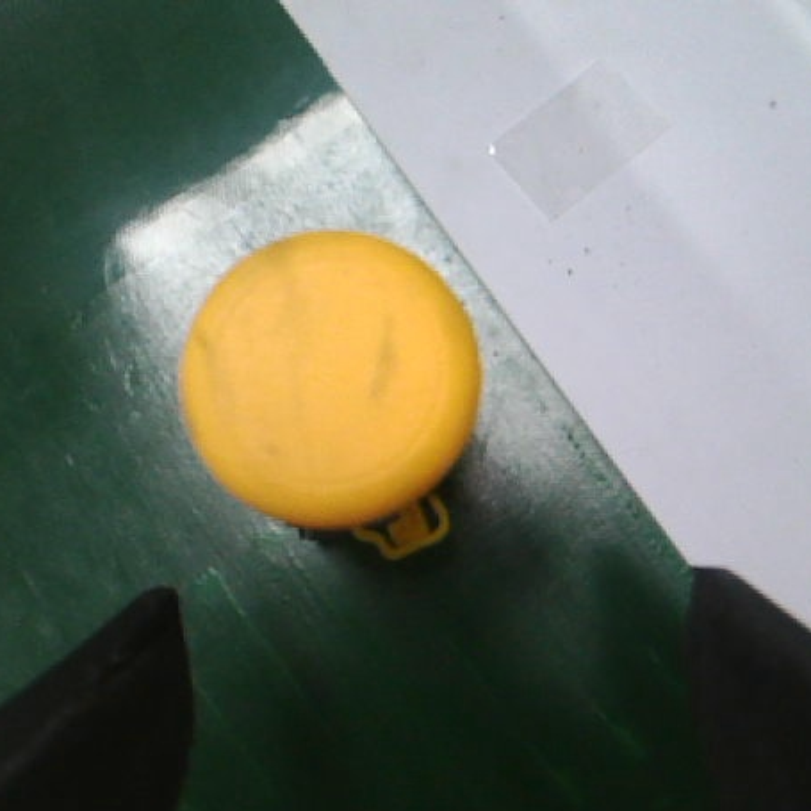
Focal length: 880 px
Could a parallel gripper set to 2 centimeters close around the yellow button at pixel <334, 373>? no
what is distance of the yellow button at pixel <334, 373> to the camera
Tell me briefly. 11.0 centimeters from the camera.
